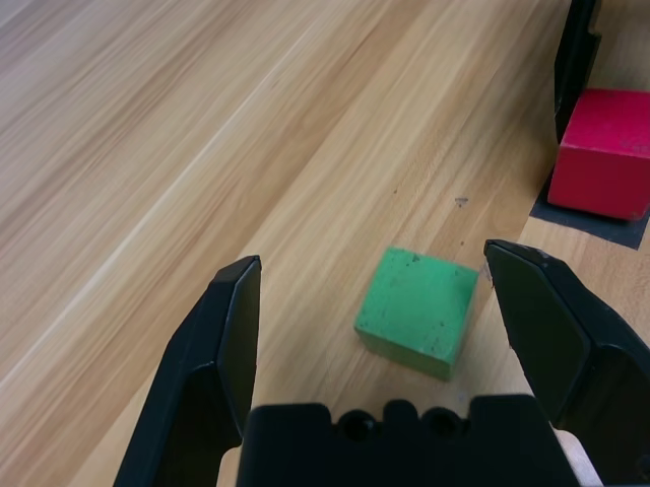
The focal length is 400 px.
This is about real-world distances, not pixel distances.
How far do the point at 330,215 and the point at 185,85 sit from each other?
0.659ft

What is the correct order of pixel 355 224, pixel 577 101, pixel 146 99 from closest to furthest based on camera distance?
pixel 577 101 → pixel 355 224 → pixel 146 99

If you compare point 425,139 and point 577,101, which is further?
point 425,139

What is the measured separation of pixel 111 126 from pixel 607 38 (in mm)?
381

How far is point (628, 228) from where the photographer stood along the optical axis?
0.660ft

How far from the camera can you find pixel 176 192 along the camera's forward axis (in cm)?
29.6

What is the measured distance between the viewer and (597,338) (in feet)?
0.248

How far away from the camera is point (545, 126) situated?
244 mm

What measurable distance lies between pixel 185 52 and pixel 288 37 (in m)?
0.102

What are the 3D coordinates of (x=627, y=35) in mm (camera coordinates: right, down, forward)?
(195, -136, 258)

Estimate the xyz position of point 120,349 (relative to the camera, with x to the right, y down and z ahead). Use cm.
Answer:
(-12.2, 6.2, 23.9)

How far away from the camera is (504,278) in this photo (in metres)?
0.116

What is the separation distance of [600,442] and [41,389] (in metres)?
0.278

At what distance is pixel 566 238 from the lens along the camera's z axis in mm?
207

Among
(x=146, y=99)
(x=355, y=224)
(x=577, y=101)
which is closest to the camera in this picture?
(x=577, y=101)

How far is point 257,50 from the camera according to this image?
0.355 metres

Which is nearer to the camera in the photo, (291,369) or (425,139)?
(291,369)

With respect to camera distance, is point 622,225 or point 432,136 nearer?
point 622,225

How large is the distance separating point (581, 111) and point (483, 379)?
5.22 inches

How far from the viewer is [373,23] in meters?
0.338

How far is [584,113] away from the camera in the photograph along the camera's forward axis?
18.4cm

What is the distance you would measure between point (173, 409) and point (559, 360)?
0.079m

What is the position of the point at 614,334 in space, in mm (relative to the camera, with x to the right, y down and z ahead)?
(56, 17, 76)
